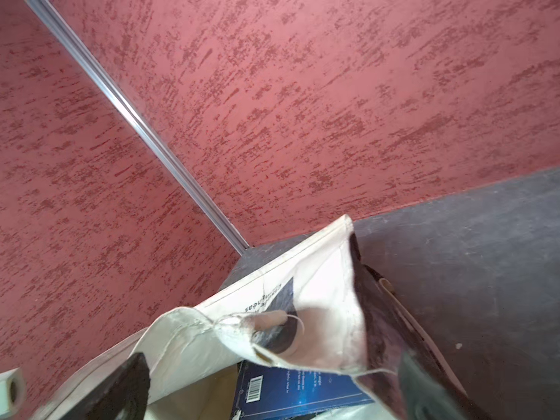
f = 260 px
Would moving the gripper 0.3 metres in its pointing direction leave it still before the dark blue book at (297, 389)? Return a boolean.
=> False
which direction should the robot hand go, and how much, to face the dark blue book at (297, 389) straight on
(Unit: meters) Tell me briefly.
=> 0.032 metres right and 0.211 metres down.
